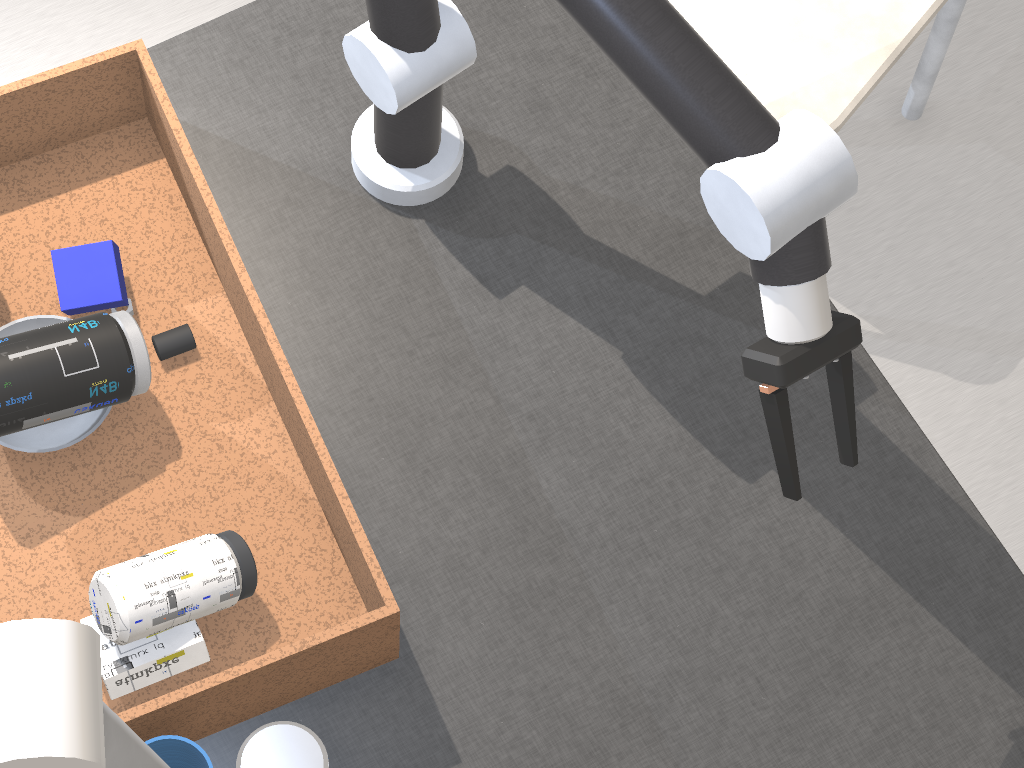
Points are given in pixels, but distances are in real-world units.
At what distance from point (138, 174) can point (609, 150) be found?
0.448m

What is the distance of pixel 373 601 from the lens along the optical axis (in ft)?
6.597

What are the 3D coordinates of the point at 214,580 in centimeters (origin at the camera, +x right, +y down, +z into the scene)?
(-24.9, 16.5, 199.4)

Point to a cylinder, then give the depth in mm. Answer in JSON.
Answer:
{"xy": [173, 342], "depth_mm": 2145}

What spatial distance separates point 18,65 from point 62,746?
2.034 m

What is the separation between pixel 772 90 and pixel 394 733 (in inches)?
36.49

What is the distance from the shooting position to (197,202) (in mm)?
2148

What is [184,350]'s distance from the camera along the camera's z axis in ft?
7.064

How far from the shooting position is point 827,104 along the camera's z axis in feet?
8.520

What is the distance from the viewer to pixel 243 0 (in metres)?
3.162

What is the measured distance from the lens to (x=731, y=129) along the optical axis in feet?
5.793

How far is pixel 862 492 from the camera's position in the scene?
2.145 metres

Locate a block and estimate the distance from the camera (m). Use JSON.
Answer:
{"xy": [89, 277], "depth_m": 2.117}

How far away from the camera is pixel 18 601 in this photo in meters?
2.058

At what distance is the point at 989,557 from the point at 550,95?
24.05 inches

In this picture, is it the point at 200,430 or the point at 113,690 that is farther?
the point at 200,430

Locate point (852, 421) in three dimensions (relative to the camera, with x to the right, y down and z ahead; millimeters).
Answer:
(271, 30, 1895)

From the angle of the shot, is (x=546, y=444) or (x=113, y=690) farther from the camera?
(x=546, y=444)

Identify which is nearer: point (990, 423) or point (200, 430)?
point (200, 430)
